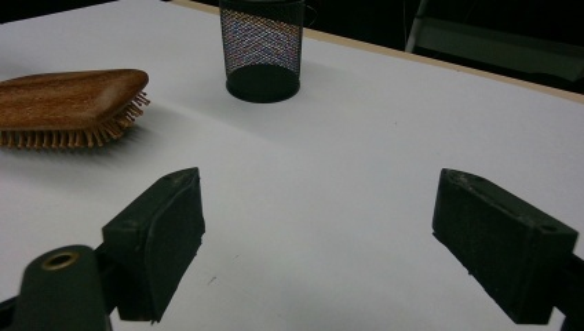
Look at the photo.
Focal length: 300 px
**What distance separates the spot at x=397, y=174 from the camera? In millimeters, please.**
From the viewpoint of this photo, the spot at x=397, y=174 is 240 mm away.

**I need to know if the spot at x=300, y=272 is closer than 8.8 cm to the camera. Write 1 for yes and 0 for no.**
0

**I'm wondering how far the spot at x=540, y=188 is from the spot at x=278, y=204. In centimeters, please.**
Straight-line distance, the spot at x=278, y=204 to the spot at x=540, y=188: 20.8 cm.

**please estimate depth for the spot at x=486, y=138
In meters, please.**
Seen from the camera, the spot at x=486, y=138 lies at a depth of 0.282 m.

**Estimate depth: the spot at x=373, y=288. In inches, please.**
The spot at x=373, y=288 has a depth from the camera of 6.6 in.

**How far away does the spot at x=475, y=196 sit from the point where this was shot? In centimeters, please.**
The distance from the camera to the spot at x=475, y=196 is 7.8 cm.

